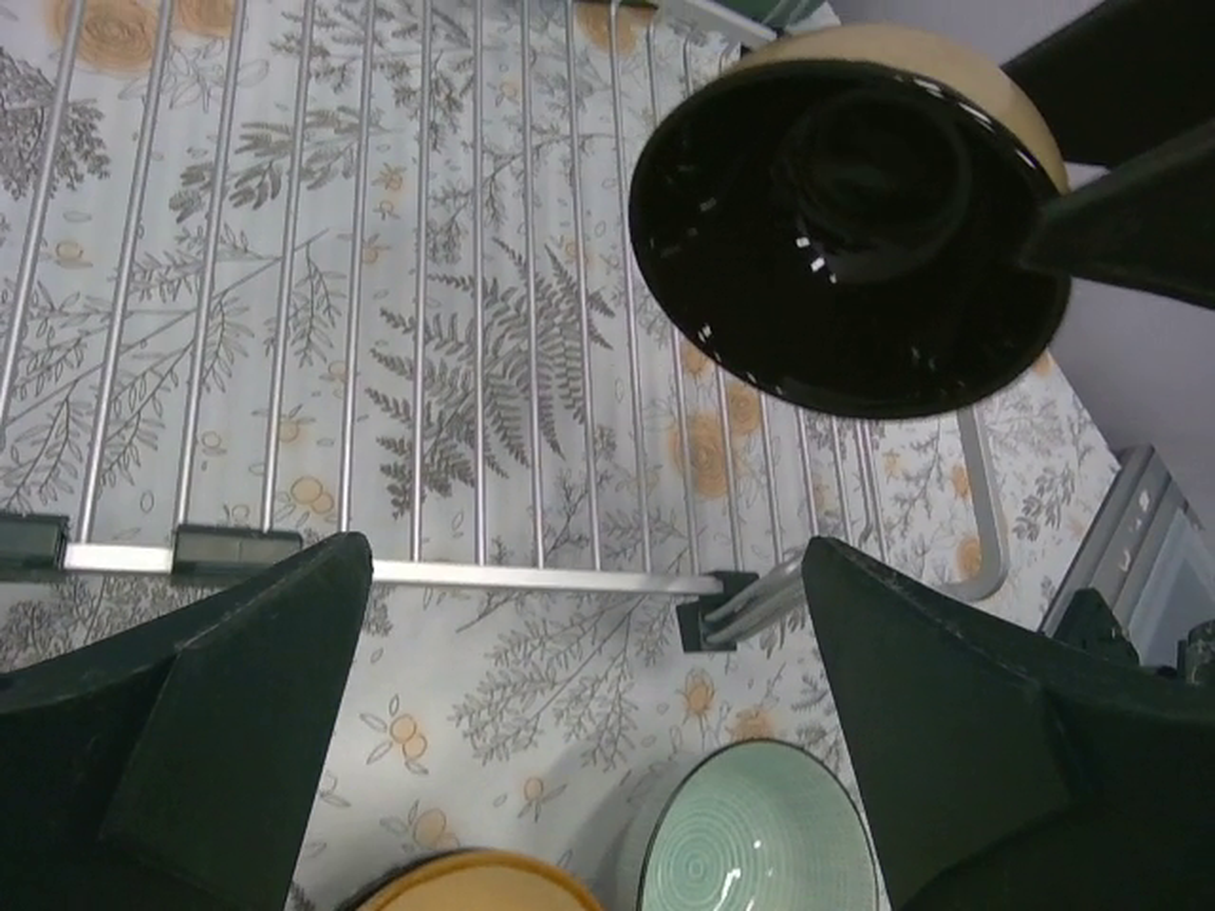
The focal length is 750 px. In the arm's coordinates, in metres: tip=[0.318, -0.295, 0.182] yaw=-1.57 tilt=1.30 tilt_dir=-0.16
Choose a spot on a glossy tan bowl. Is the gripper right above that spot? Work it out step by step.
Glossy tan bowl: at (469, 881)
Where the gripper would land: (373, 646)
Gap right in the image ~ 0.016 m
Gap up in the image ~ -0.070 m
Image right, in the arm's axes = (cos(yaw), sin(yaw)) = (cos(-1.57), sin(-1.57)) = (0.001, -1.000)
Image up, in the arm's axes = (-sin(yaw), cos(yaw)) = (1.000, 0.001)
Move = gap right * image right + gap up * image up = 0.016 * (0.001, -1.000) + (-0.070) * (1.000, 0.001) = (-0.070, -0.016) m
New position = tip + move = (0.318, -0.295) + (-0.070, -0.016) = (0.248, -0.311) m
Length of the move = sqrt((-0.070)**2 + (-0.016)**2) = 0.072 m
Lined up (within 0.02 m)? 0.072 >= 0.02, so no
